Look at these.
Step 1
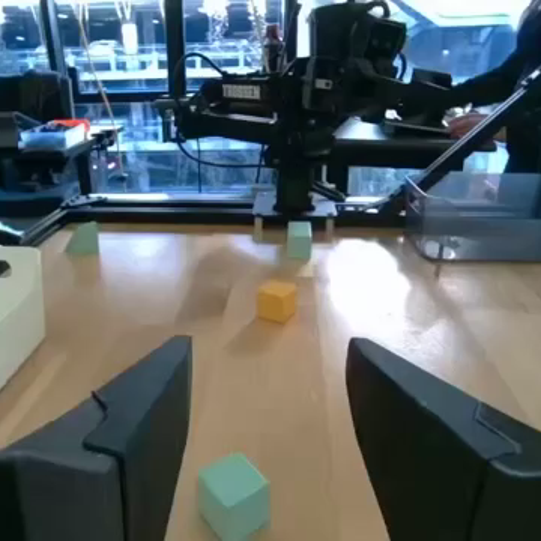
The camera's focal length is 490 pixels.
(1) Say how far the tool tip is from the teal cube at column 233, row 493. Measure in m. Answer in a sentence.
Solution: The gap between the jaw tips and the teal cube at column 233, row 493 is about 0.180 metres.
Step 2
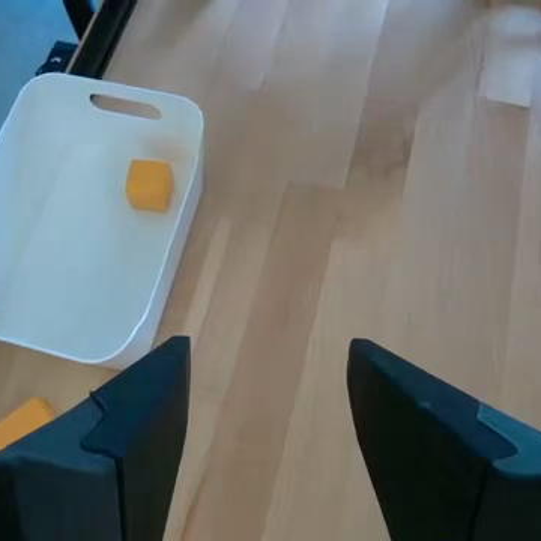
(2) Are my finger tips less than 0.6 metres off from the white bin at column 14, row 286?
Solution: yes
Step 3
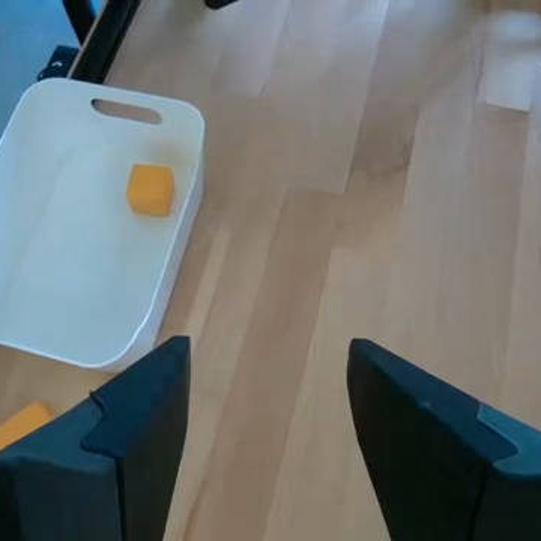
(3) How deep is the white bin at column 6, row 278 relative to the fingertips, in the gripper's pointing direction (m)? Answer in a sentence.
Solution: Along the gripper's pointing direction, the white bin at column 6, row 278 lies ahead of the fingertips by 0.269 metres.
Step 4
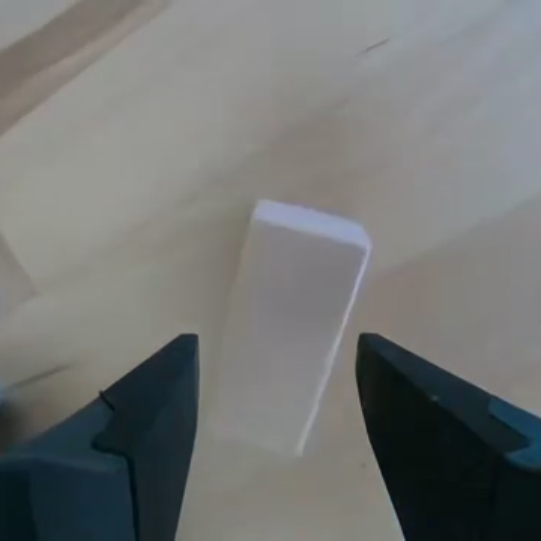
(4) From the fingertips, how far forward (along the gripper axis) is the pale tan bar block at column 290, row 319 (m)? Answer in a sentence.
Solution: Along the tool axis, the pale tan bar block at column 290, row 319 sits beyond the tool tip by 0.035 metres.
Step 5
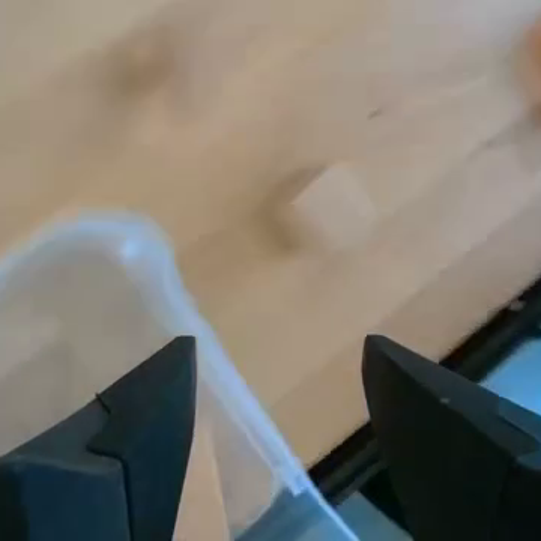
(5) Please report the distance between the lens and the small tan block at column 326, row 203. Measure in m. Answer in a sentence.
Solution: Seen from the camera, the small tan block at column 326, row 203 lies at a depth of 0.255 metres.
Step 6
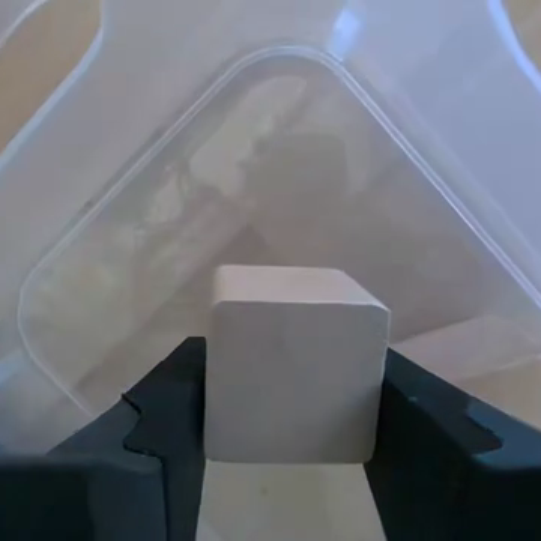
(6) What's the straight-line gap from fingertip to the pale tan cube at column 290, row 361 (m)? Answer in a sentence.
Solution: The pale tan cube at column 290, row 361 sits 0.033 metres from the gripper's fingertips.
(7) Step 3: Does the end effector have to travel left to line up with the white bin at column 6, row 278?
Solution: yes
